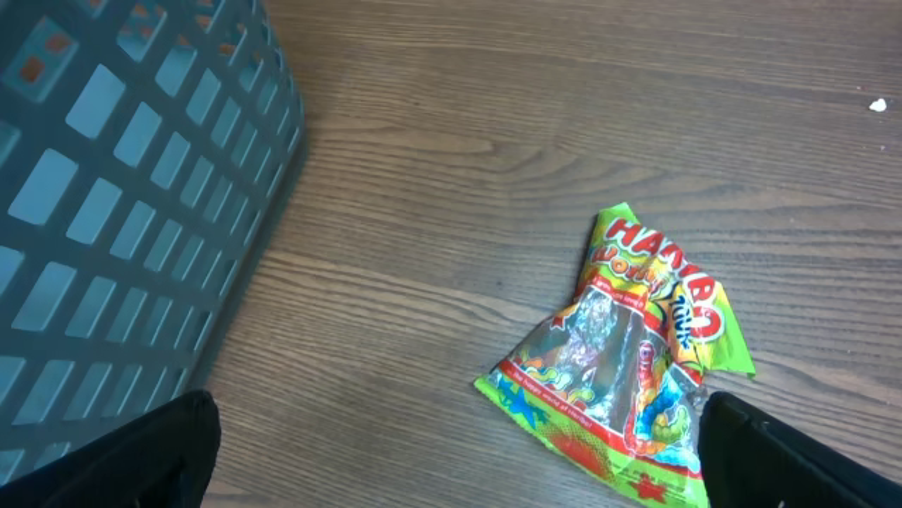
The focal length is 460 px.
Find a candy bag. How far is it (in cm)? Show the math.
Position in the image: (596, 383)
Edge pixels: (576, 463), (712, 279)
Size in pixels = sqrt((712 - 576)^2 + (463 - 279)^2) = 229 px
Actual size: about 13.4 cm
Depth = focal length * actual size / size in pixels = 460 * 13.4 / 229 = 26.9 cm
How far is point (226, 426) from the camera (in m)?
0.09
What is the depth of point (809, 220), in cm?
31.9
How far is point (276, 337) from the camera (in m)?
0.33
